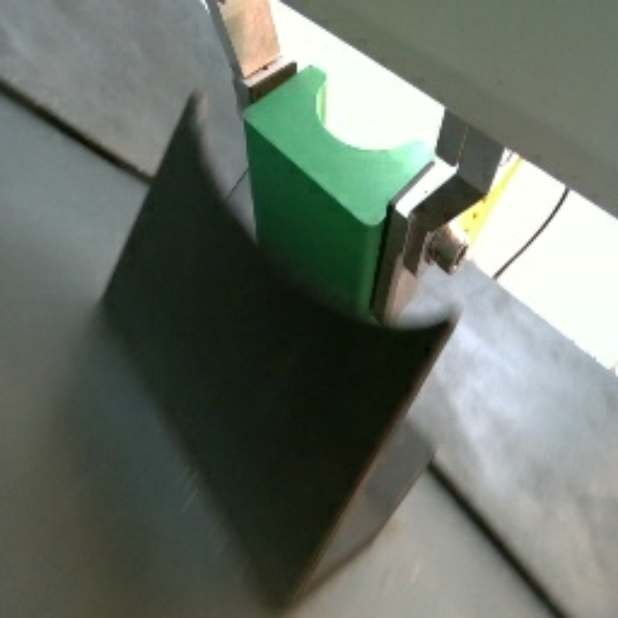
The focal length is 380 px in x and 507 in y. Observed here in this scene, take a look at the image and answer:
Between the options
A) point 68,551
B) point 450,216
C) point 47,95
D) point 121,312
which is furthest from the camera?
point 47,95

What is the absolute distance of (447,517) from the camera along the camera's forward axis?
249 millimetres

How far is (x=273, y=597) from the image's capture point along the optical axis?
0.334 feet

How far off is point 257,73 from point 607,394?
37.6 cm

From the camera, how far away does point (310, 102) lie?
0.131 meters

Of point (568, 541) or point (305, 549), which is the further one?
point (568, 541)

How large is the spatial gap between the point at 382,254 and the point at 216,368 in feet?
0.195

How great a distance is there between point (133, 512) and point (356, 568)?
84 mm

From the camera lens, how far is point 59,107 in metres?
0.301

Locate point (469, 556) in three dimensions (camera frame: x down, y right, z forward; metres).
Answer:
(0.110, 0.100, 0.224)

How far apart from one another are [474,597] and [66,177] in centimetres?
29.6

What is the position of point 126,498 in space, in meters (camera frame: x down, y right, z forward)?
(0.036, -0.045, 0.095)

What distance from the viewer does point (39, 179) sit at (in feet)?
0.685

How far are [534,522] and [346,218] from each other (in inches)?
10.44

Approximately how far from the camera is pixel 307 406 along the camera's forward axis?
105 millimetres

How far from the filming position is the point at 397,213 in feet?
0.335

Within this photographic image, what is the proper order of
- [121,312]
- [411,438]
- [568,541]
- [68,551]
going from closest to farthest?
[68,551], [121,312], [411,438], [568,541]

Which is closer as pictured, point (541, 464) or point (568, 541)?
point (568, 541)

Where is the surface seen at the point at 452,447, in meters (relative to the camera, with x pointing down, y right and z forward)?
(0.082, 0.121, 0.303)

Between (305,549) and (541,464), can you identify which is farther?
(541,464)

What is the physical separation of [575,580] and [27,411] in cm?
32.3

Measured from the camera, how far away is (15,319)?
0.116 metres

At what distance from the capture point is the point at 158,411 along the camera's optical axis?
5.11 inches
